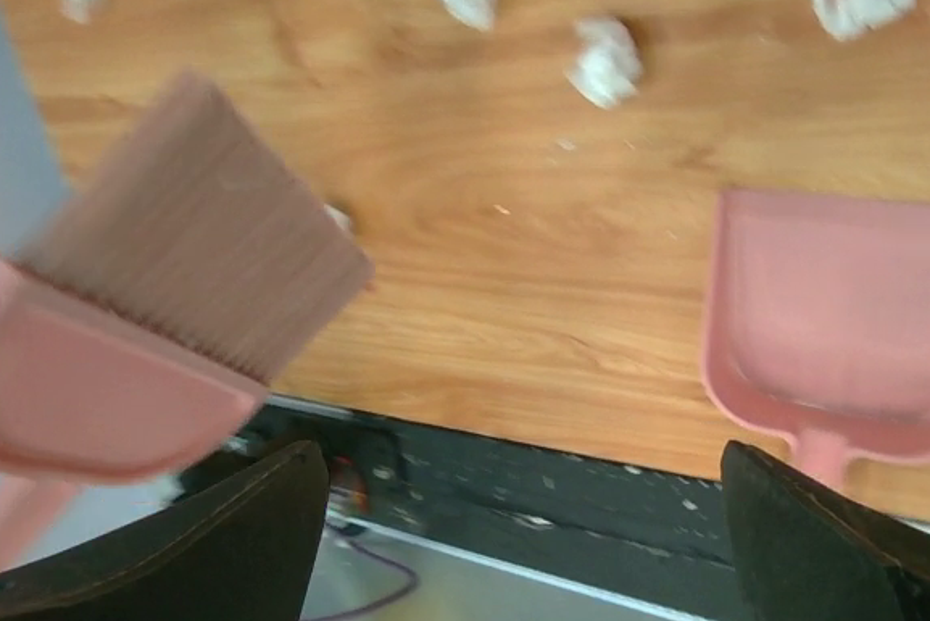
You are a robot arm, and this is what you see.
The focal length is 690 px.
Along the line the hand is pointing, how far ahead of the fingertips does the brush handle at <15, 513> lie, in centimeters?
The brush handle at <15, 513>: 1.2 cm.

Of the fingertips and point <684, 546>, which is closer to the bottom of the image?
Point <684, 546> is nearer the bottom of the image than the fingertips.

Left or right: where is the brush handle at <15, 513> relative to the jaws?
I'm going with left.

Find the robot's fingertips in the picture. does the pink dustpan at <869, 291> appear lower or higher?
In the picture, the pink dustpan at <869, 291> appears higher than the robot's fingertips.

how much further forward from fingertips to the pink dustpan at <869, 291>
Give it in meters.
The pink dustpan at <869, 291>: 0.173 m.

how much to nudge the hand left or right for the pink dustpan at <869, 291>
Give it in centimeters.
Estimate: 18.1 cm to the right.

